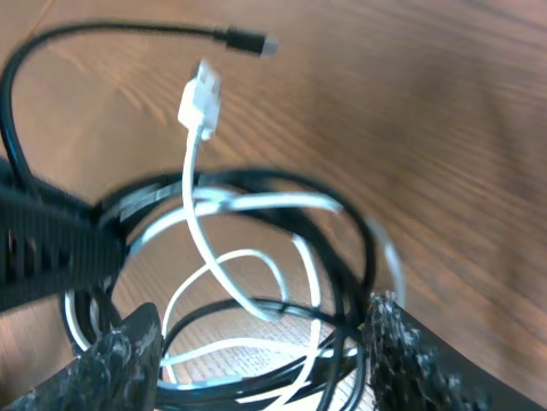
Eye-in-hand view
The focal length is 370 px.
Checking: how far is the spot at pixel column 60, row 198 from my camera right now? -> 12.1 cm
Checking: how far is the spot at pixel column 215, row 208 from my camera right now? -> 12.9 cm
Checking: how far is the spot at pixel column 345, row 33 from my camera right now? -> 36.1 cm
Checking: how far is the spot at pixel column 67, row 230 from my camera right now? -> 11.2 cm
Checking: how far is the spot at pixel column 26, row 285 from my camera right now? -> 10.9 cm
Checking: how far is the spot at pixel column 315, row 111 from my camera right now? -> 34.8 cm
